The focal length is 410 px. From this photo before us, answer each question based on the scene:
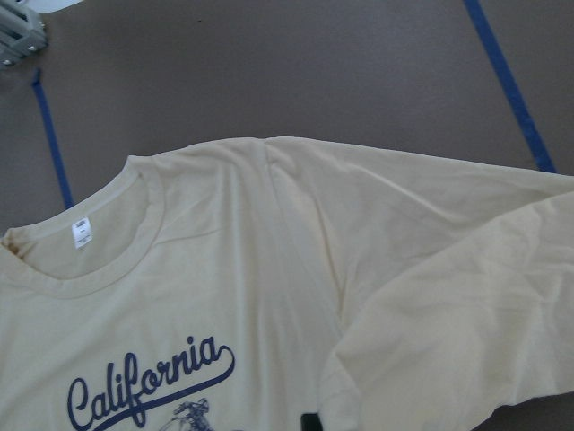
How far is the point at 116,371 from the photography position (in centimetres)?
36.9

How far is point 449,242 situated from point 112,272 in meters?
0.294

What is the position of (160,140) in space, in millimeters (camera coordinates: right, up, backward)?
(-118, 68, -383)

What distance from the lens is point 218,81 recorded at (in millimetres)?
373

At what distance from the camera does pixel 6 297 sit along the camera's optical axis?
41.1 centimetres

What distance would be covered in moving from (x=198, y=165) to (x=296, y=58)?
0.126 m

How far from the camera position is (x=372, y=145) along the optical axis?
1.096 ft

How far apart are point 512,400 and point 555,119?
200mm

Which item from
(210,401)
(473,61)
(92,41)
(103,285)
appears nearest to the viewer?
(473,61)

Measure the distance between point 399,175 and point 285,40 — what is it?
15.3cm

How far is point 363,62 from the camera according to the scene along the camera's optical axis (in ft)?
1.119

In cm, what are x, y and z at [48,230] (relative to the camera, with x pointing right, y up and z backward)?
(-23.4, -1.6, -40.6)

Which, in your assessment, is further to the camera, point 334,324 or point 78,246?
point 78,246

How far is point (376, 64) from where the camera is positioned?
1.110 ft

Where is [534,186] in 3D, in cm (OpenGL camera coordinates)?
(17.9, 2.0, -30.2)

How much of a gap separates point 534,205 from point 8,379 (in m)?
0.485

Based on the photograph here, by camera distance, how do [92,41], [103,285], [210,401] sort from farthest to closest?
[92,41] → [103,285] → [210,401]

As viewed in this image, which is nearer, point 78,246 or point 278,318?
point 278,318

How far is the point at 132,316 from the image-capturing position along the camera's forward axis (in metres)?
0.372

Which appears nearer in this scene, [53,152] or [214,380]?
[214,380]

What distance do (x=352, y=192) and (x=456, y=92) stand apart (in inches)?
4.36

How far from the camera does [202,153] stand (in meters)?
0.371

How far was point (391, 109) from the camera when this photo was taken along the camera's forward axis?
33.2 cm
